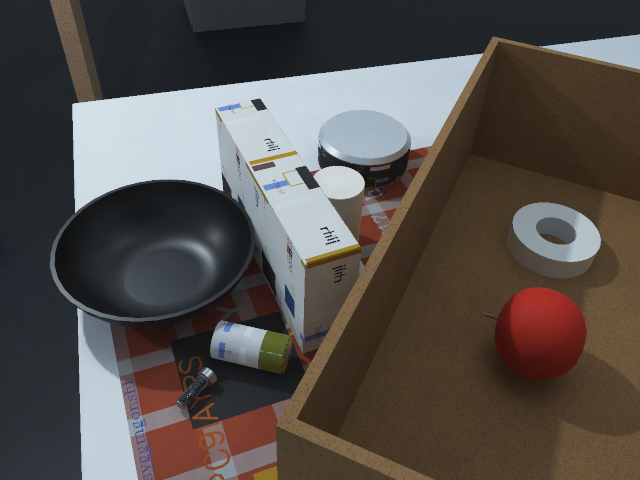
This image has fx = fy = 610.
**Question:** From the viewpoint of this shot, is the battery at (251, 346) under 0.3 metres away? True or false?
**Answer:** false

**Question:** What depth would a depth sensor at the camera report for the can at (365, 146)?
**Answer:** 0.544 metres

**Question:** Checking: how far is point (580, 223) from the bolt at (196, 387)?
**Answer:** 0.330 metres

**Question:** How far away does point (219, 265) sit from the point where this was shot?
**Answer:** 0.473 metres

**Question:** between the bolt at (196, 387) and point (193, 140) which is further from camera
**Answer:** point (193, 140)

**Question:** Would you say point (615, 291) is behind point (428, 403), depth-wise, from the camera's view? True or false?
**Answer:** true

**Question:** depth check: point (580, 223) beyond point (449, 84)? True or false?
**Answer:** false

